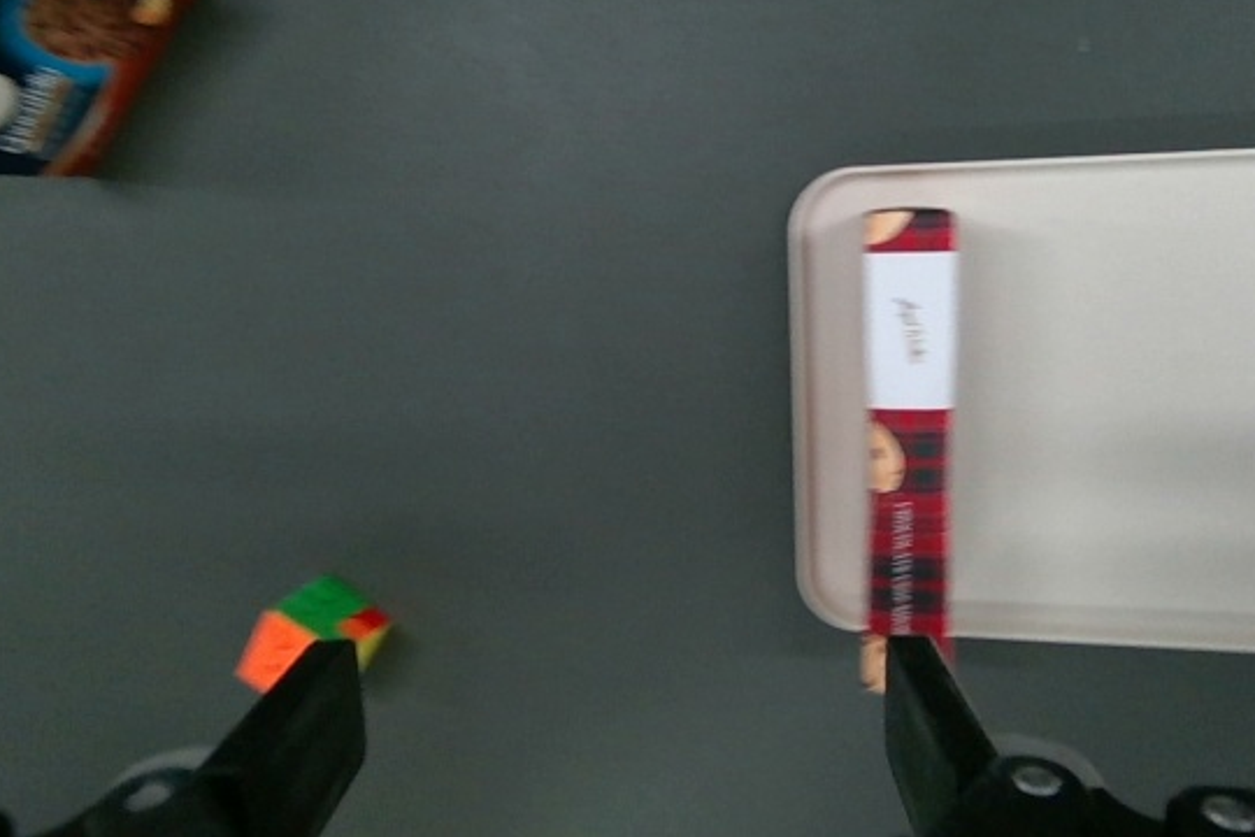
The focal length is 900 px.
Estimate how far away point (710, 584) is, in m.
0.520
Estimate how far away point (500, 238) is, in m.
0.511
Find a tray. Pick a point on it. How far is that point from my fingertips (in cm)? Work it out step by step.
Where the fingertips would meet: pixel (615, 640), depth ≈ 16.3 cm
Tray: pixel (1188, 384), depth ≈ 45.2 cm
Ahead = object depth - fingertip depth = 45.2 - 16.3 = 28.9 cm
Right of the fingertips ≈ 26.7 cm
Down from the fingertips ≈ -3.6 cm
Distance = sqrt(ahead^2 + right^2 + down^2) = sqrt(28.9^2 + 26.7^2 + (-3.6)^2) = 39.5 cm
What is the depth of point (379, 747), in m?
0.585
